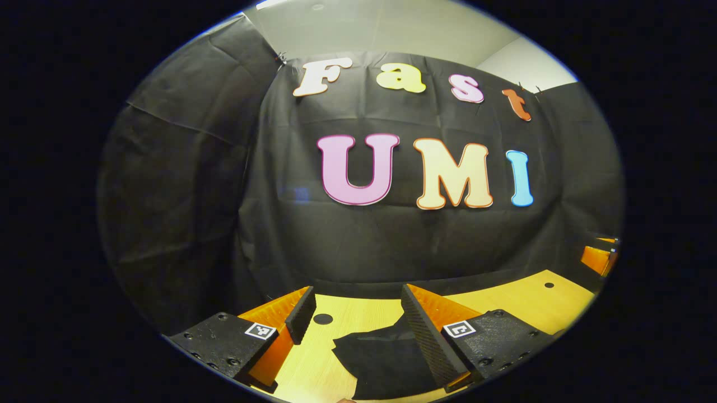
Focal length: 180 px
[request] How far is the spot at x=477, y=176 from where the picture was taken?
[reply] Around 54.9 cm
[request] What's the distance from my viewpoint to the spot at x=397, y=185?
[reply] Around 59.6 cm
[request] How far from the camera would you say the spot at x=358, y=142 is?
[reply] Around 60.9 cm
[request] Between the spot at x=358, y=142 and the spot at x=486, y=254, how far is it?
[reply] Around 72.7 cm
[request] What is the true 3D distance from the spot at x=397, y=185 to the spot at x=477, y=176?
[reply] Around 31.7 cm
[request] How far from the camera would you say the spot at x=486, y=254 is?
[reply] Around 57.0 cm
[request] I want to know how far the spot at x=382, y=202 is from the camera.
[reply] Around 61.0 cm
